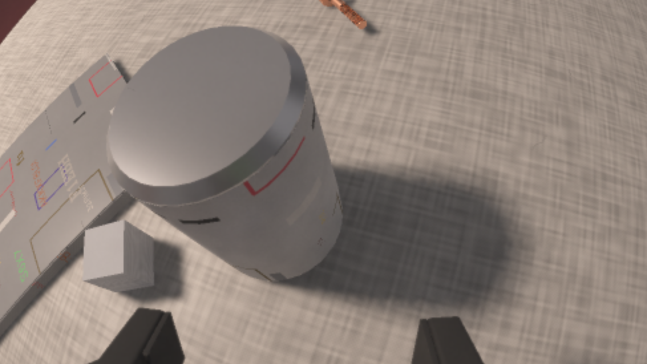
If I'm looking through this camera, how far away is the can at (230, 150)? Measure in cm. ~10.0 cm
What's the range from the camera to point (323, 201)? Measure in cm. ~15.3 cm
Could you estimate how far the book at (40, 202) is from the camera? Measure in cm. ~23.5 cm
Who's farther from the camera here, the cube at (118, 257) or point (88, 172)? point (88, 172)
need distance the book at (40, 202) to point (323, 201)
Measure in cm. ~23.7 cm
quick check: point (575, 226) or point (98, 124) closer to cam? point (575, 226)
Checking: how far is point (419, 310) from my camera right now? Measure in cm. ~17.6 cm
